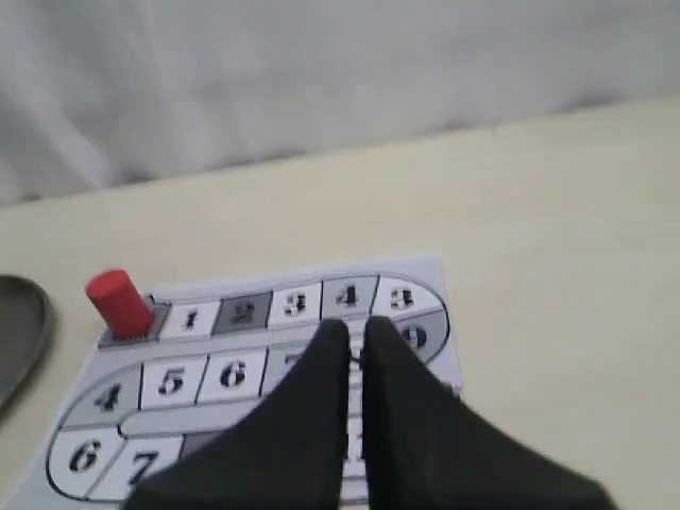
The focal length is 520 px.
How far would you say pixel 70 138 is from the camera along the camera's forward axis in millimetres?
659

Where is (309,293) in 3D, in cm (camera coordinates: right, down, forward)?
(-2.5, 5.1, 44.9)

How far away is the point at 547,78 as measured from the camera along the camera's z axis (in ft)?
1.993

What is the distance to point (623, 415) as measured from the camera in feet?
1.023

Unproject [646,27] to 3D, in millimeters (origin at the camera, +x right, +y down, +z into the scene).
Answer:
(333, -224, 571)

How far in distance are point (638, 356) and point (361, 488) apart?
0.644 feet

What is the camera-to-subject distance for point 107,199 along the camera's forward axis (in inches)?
26.33

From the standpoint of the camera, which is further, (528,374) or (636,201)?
(636,201)

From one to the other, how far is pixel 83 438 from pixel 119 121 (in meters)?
0.401

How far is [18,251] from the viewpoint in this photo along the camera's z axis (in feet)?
1.973

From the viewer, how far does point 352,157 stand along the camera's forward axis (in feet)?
2.097

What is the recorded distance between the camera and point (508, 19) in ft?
1.862

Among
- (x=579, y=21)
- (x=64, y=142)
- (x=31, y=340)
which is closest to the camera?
(x=31, y=340)

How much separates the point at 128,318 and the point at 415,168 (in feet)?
1.099

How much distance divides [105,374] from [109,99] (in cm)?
35.4

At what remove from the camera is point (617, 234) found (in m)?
0.439

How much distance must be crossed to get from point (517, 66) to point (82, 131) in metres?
0.527

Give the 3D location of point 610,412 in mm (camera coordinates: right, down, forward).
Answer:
(162, 107, 315)

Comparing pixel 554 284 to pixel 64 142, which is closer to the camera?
pixel 554 284

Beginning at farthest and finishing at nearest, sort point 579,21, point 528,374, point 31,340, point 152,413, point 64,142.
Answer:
point 64,142 → point 579,21 → point 31,340 → point 152,413 → point 528,374

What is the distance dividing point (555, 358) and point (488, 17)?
38.1 centimetres

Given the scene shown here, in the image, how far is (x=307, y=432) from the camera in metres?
0.069

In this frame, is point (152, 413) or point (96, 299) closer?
point (152, 413)
